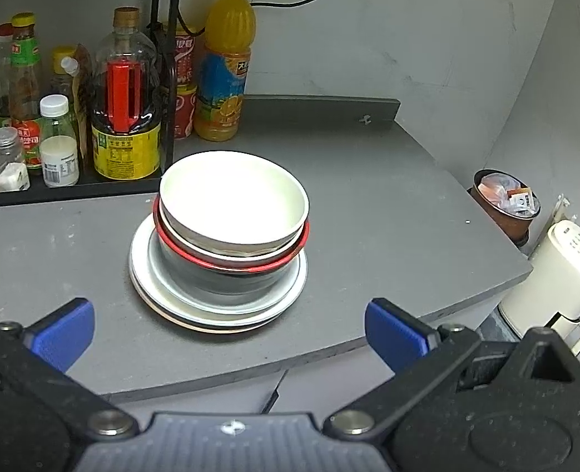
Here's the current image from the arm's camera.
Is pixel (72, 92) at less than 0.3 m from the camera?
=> No
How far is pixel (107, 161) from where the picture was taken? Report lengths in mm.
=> 518 mm
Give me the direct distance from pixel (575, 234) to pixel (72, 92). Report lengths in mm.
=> 1035 mm
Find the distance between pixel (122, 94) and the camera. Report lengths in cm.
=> 46 cm
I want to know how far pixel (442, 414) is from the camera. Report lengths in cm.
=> 6 cm
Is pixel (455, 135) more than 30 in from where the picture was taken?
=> Yes
